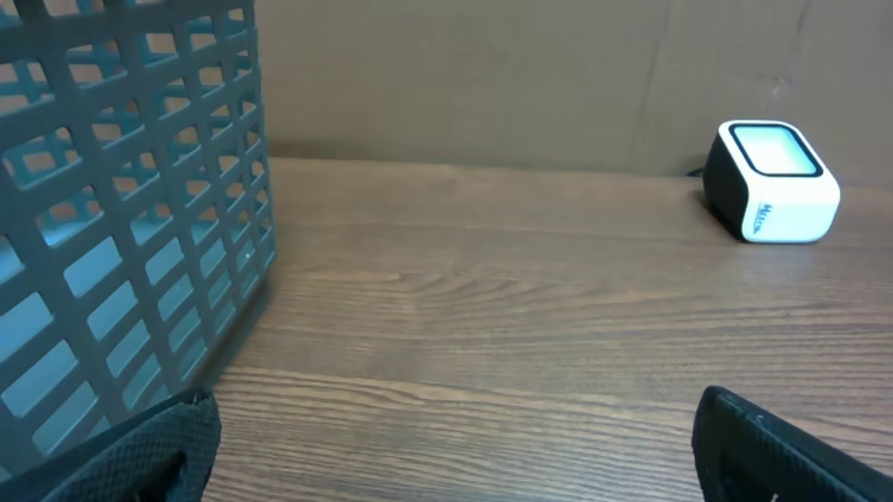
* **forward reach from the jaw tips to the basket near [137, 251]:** 108 millimeters
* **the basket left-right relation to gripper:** Left
